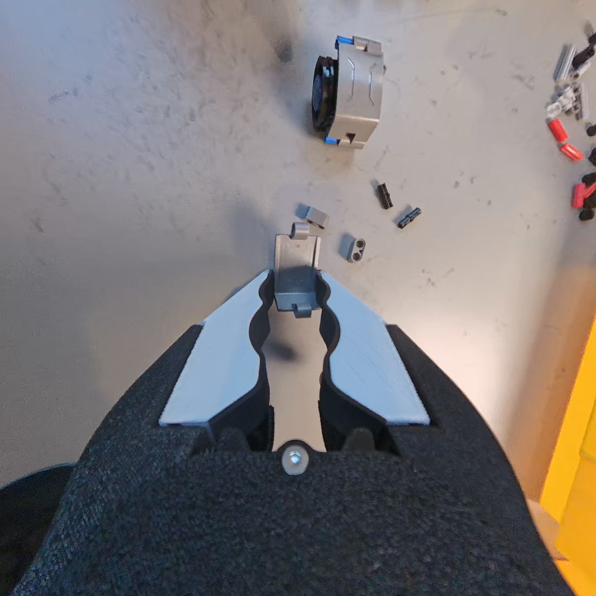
Depth reading at point 399,170? A rough figure will do.
Answer:
6 inches.
Point 292,379 is less than 10 inches from camera, true? Answer yes or no.
Answer:
Yes.
What's the z-distance of point 123,211 from the camera? A rough figure will do.
Answer:
6 inches.
In the actual world, point 402,5 is how far from point 142,129? A rough figure will do.
Answer:
7 inches.
Give me the range from the camera to point 18,376. A rough figure will do.
Answer:
6 inches.
I want to know how far point 125,87 is from the camera. A rough figure will do.
Answer:
6 inches.
